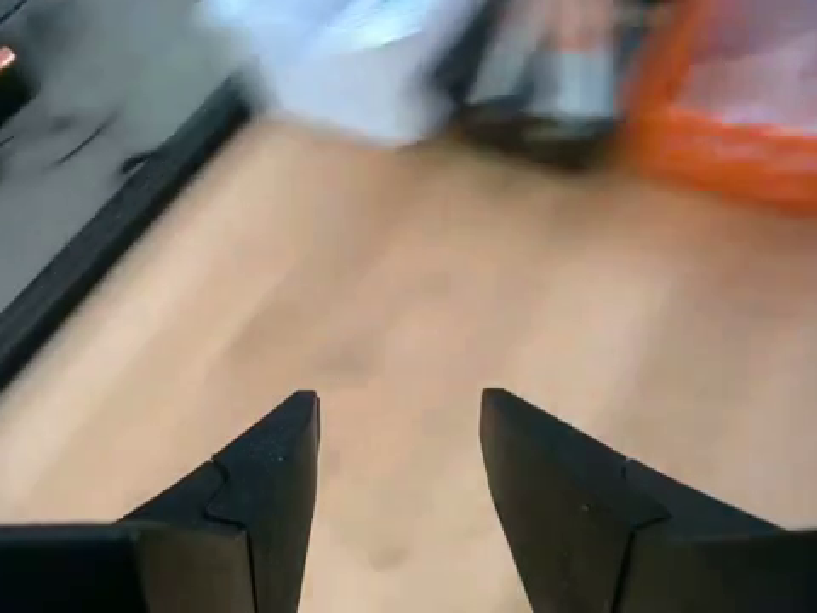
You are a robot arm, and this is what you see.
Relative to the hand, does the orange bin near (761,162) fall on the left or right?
right

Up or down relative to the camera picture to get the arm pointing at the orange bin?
up

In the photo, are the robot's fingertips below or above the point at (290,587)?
above

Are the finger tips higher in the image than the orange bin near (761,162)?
no

